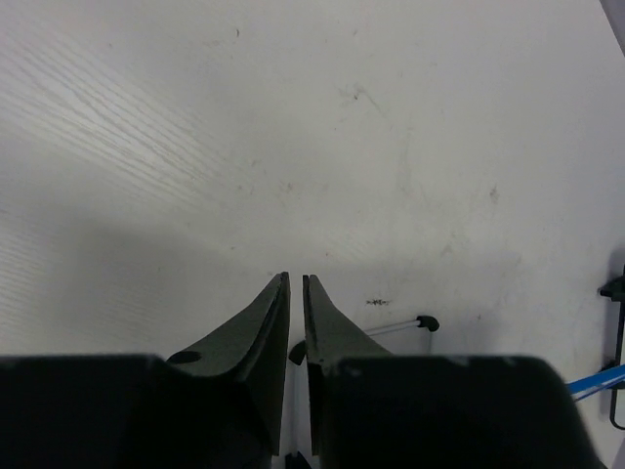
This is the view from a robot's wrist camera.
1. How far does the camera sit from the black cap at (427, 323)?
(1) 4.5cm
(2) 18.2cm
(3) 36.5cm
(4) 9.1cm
(3)
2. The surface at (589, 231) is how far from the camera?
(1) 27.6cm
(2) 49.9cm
(2)
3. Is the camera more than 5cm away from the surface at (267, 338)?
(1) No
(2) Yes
(2)
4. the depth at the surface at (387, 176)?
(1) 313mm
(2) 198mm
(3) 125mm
(1)
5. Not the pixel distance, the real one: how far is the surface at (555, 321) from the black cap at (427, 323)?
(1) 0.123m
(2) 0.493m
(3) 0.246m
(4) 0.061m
(3)
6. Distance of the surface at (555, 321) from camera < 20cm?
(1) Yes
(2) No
(2)
